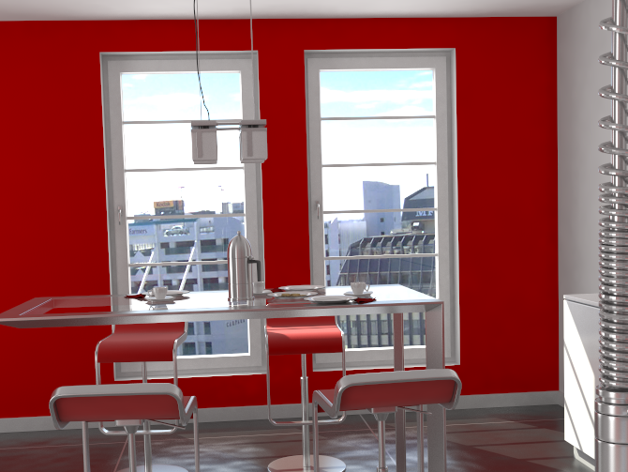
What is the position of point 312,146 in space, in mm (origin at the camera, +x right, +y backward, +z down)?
(-10, -5559, -591)

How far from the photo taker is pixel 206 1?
4911 millimetres

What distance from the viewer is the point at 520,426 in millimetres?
5120

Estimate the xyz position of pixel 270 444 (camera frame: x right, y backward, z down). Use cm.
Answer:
(-26, -484, 122)

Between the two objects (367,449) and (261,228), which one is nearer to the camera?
(367,449)

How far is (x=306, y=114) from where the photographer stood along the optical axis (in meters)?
5.57

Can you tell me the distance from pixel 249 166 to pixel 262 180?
164 millimetres

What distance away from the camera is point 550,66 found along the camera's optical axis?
5.62m

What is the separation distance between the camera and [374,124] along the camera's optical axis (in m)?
5.62

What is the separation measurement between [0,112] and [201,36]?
1.36 metres

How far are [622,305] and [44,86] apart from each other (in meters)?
5.03

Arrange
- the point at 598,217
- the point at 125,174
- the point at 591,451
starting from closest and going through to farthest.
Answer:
the point at 591,451
the point at 598,217
the point at 125,174

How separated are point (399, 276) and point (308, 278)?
65cm

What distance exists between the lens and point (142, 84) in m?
5.43

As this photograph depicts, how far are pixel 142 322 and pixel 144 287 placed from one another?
93.6 inches

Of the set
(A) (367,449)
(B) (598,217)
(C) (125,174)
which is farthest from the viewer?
(C) (125,174)

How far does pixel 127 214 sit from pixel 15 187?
2.34ft

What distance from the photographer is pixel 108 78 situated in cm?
539

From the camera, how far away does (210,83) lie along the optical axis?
549 cm

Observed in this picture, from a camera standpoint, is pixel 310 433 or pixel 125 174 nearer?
pixel 310 433

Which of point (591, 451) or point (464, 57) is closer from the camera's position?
point (591, 451)

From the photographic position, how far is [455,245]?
566cm

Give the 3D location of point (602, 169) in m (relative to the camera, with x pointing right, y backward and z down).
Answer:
(0.25, -0.73, -0.06)
